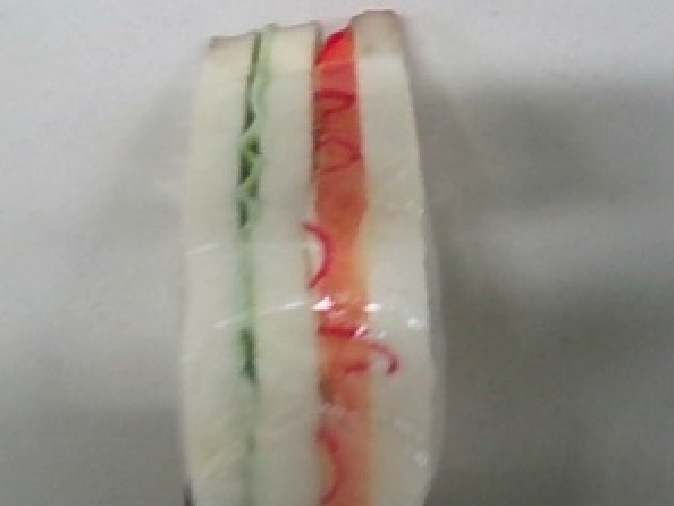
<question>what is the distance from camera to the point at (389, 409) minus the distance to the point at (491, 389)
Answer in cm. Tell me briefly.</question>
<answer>Looks like -8.6 cm.</answer>
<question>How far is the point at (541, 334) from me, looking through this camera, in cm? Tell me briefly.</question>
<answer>It's about 23.6 cm away.</answer>
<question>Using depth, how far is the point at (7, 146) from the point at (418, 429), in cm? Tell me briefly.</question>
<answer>Approximately 13.5 cm.</answer>
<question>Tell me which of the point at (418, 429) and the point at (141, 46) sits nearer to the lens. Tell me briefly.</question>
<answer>It looks like the point at (418, 429) is nearer.</answer>
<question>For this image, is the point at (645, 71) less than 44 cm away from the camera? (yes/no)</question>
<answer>yes</answer>
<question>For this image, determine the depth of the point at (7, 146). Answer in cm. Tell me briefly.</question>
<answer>Approximately 22.7 cm.</answer>
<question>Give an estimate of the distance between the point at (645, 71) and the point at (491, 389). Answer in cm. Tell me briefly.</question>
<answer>Around 9.2 cm.</answer>
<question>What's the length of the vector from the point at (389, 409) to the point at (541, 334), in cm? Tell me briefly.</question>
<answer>They're about 9.3 cm apart.</answer>
